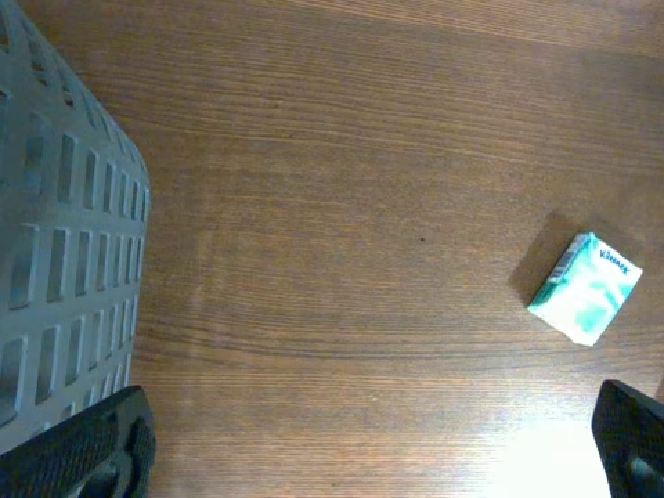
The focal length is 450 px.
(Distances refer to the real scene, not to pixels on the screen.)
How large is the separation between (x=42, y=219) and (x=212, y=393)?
0.213m

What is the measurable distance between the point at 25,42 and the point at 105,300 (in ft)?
0.433

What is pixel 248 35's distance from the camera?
34.8 cm

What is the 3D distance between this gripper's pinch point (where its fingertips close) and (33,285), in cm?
12.9

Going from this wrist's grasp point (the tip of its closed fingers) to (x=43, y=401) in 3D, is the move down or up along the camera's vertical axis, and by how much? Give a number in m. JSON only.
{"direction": "down", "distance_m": 0.023}

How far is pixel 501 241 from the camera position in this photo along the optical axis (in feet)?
1.160

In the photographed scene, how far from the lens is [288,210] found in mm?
346

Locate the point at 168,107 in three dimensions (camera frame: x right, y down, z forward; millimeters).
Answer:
(-120, -105, 344)

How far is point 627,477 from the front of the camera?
0.077 m

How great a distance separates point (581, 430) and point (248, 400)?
0.894 ft

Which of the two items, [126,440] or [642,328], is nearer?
[126,440]

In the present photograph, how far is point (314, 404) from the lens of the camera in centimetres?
34.3

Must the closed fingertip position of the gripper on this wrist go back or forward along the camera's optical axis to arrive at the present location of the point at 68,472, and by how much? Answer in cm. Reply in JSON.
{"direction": "back", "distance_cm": 1.8}

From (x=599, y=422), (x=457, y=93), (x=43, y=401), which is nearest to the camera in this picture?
(x=599, y=422)

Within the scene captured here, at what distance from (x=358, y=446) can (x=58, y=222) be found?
0.264 metres

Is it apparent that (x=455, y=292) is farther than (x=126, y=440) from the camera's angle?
Yes

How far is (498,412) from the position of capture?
1.149 feet

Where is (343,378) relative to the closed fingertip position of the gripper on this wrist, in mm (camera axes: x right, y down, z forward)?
(1, 65, 250)

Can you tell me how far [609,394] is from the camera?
83 mm

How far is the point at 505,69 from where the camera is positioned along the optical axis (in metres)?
0.357

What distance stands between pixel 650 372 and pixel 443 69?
31.1 cm

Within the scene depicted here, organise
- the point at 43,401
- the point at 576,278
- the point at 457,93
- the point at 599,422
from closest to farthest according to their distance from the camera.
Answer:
the point at 599,422
the point at 43,401
the point at 576,278
the point at 457,93

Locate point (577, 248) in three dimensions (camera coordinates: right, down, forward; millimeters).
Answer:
(196, 0, 339)

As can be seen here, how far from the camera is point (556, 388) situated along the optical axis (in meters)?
0.353

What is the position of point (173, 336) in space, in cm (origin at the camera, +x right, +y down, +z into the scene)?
(-11.4, 6.4, 34.0)

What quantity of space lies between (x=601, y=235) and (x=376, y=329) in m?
0.206

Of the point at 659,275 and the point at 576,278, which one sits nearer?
the point at 576,278
